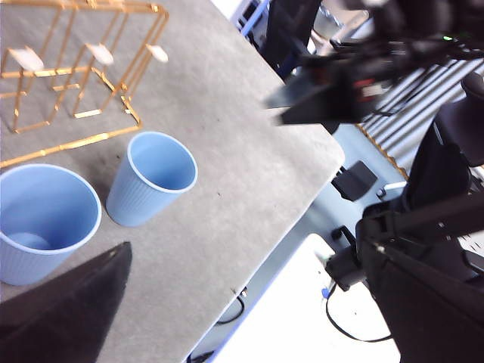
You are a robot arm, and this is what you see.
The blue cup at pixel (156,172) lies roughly 33.8 centimeters from the fingertips.
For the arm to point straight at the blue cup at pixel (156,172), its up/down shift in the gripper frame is 7.3 centimeters down.
